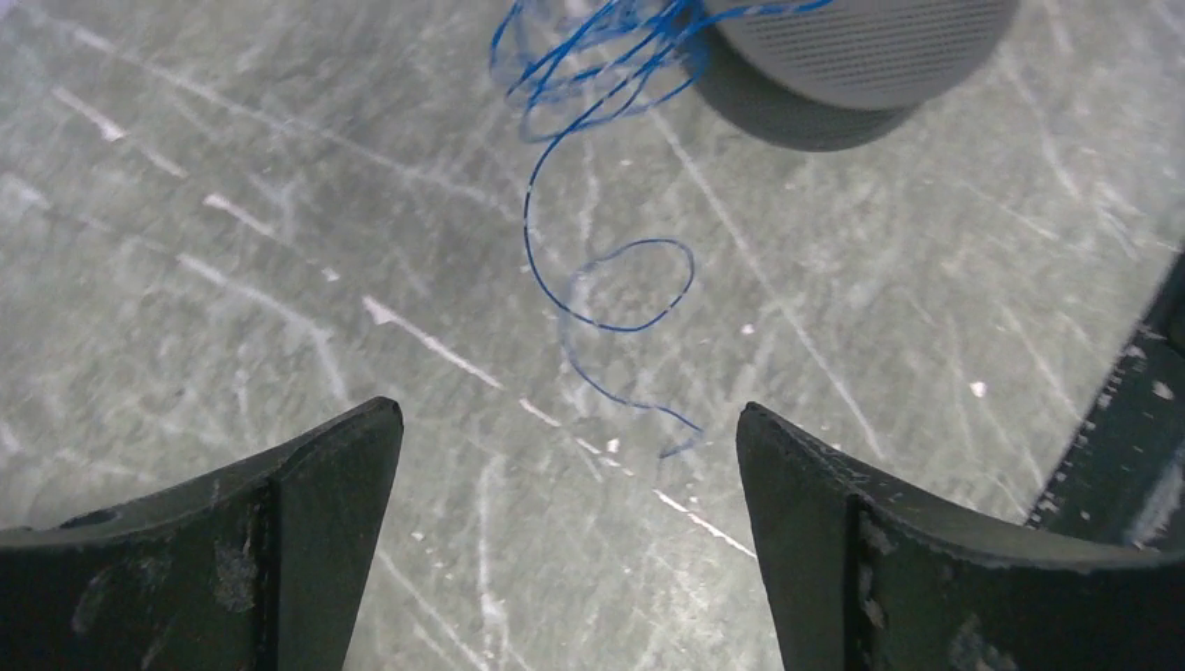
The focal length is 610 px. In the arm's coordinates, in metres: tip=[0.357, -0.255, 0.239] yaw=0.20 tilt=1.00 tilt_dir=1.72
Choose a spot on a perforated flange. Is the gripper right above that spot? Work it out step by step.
Perforated flange: at (869, 55)
Spot straight below the gripper: (555, 407)
Error right in the image ≈ 0.170 m
Error up in the image ≈ 0.194 m
Image right, in the arm's axes = (cos(yaw), sin(yaw)) = (cos(0.20), sin(0.20)) = (0.980, 0.199)
Image up, in the arm's axes = (-sin(yaw), cos(yaw)) = (-0.199, 0.980)
Move = error right * image right + error up * image up = 0.170 * (0.980, 0.199) + 0.194 * (-0.199, 0.980) = (0.128, 0.224) m
New position = tip + move = (0.357, -0.255) + (0.128, 0.224) = (0.485, -0.031) m
Distance to move = sqrt(0.128^2 + 0.224^2) = 0.258 m
Lined up (within 0.02 m)? 0.258 >= 0.02, so no
